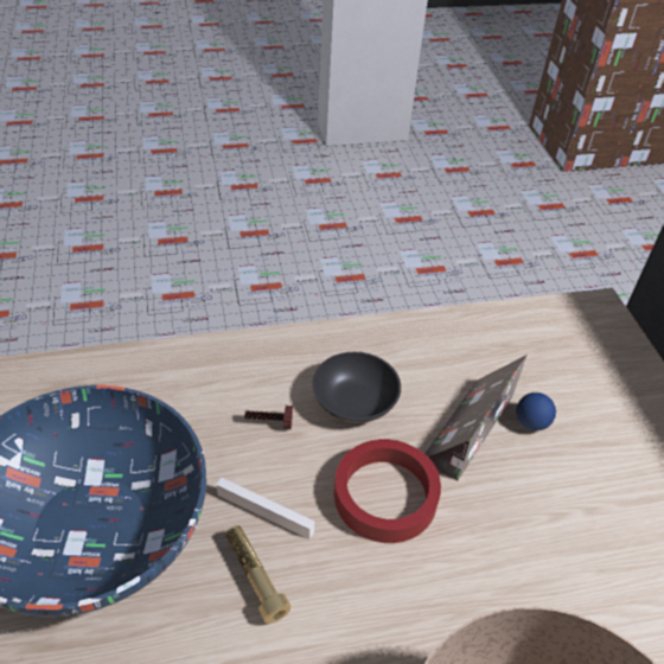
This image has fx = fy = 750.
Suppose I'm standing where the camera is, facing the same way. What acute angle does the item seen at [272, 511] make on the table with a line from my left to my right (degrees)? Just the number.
26
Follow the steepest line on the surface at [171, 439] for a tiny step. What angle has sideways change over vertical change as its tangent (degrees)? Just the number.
33
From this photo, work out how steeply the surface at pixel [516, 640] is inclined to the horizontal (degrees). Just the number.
83
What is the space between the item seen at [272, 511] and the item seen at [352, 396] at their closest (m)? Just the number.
0.11
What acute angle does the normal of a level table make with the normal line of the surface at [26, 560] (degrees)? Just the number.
28
